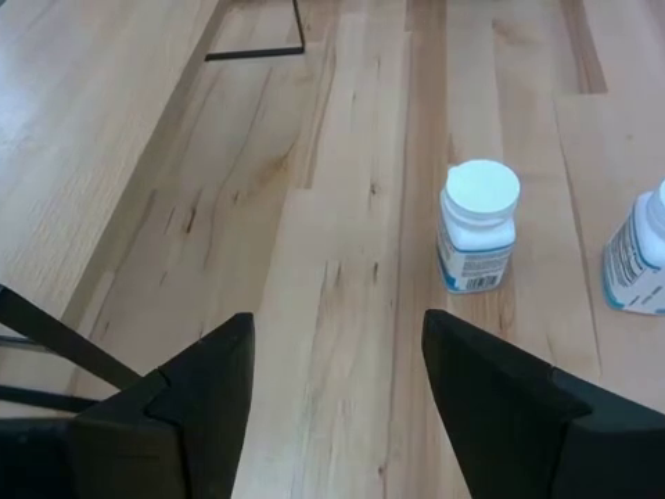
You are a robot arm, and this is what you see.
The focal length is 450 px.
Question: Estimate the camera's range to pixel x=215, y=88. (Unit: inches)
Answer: Looks like 18.8 in.

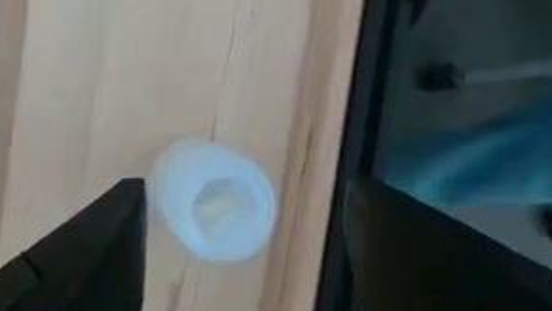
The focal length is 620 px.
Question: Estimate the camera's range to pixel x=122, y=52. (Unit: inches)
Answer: Looks like 8.9 in.

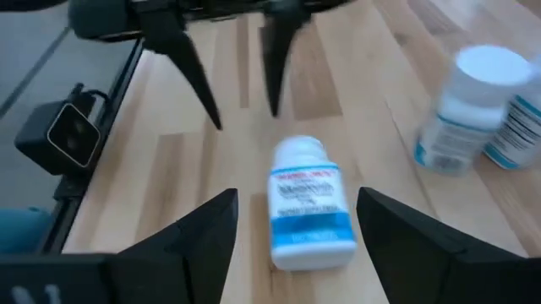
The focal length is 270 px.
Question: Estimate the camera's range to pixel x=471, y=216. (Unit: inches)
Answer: Looks like 7.6 in.

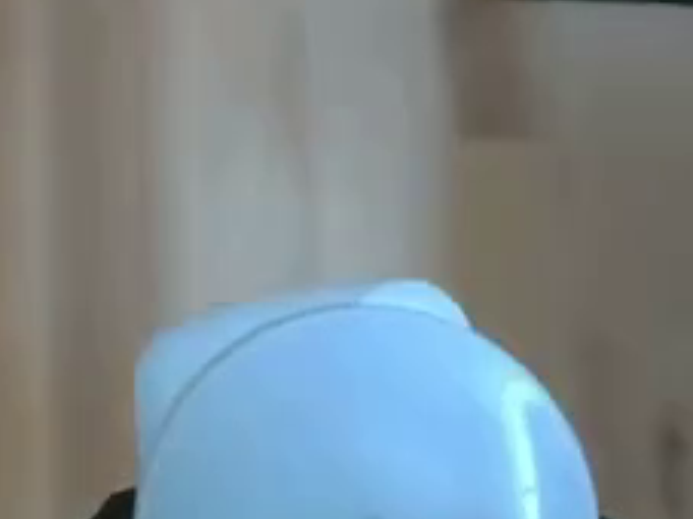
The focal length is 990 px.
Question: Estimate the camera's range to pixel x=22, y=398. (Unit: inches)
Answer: Looks like 11.6 in.

